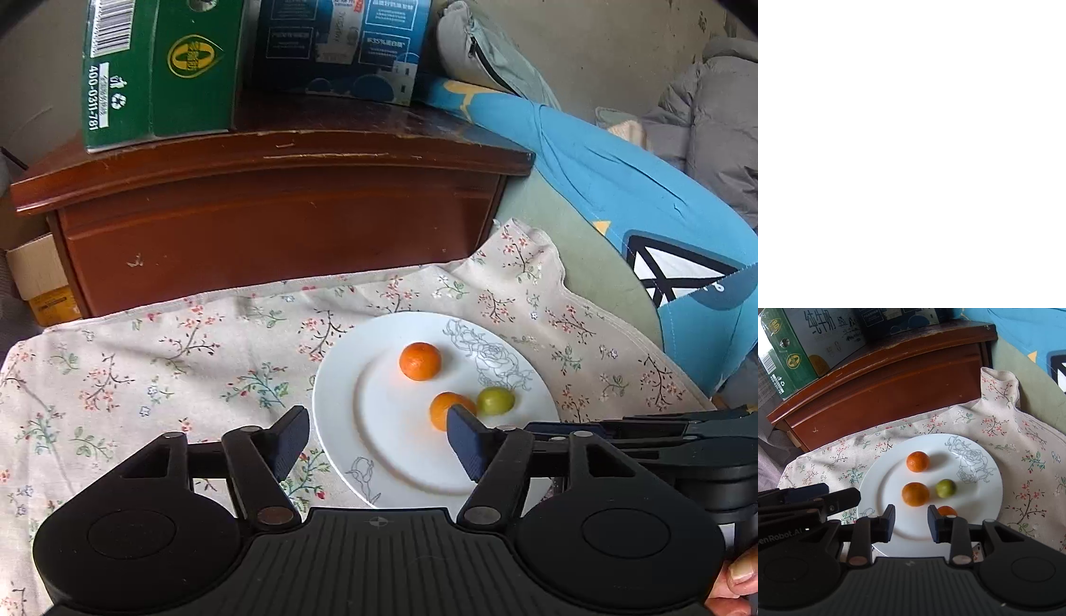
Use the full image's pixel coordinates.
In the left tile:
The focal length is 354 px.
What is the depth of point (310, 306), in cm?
31.7
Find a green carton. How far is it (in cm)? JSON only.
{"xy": [155, 70], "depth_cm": 14.6}
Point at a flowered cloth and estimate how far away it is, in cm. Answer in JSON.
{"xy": [142, 370], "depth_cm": 24.0}
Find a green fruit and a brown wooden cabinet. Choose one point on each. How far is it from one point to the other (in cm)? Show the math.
Green fruit: pixel (494, 401), depth ≈ 25.5 cm
Brown wooden cabinet: pixel (284, 208), depth ≈ 27.5 cm
Difference across the image ≈ 22.7 cm
Depth difference = 27.5 - 25.5 = 2.0 cm
Distance = √(difference across the image² + depth difference²) = √(22.7² + 2.0²) = 22.8 cm
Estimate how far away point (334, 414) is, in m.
0.24
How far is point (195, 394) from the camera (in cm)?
23.8
